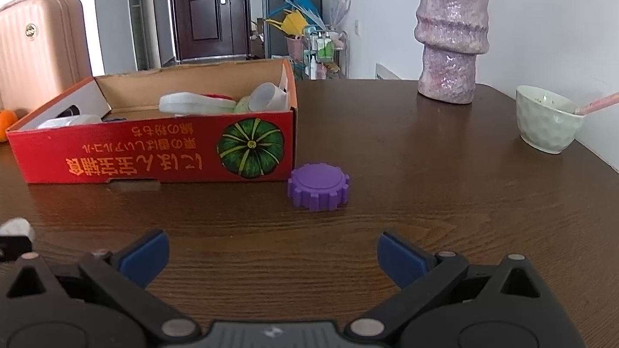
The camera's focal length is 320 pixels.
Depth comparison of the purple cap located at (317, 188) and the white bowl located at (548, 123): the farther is the white bowl.
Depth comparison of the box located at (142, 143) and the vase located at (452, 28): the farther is the vase.
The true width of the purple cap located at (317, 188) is 5 centimeters.
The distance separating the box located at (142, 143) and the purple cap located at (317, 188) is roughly 16 centimeters.
